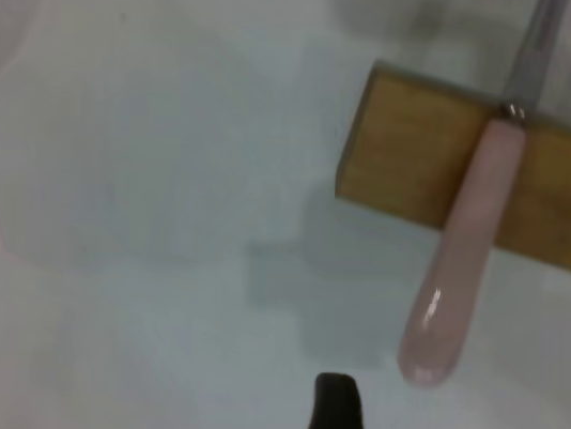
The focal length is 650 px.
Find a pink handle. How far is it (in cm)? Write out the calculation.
Location: (438, 325)
Endpoints: (418, 385), (506, 122)
Size in pixels = sqrt((506 - 418)^2 + (385 - 122)^2) = 277 px
True size ≈ 6.4 cm
Depth = focal length * true size / size in pixels = 650 * 6.4 / 277 = 15.0 cm
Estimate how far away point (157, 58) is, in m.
0.185
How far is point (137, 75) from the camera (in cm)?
18.7
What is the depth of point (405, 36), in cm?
17.6
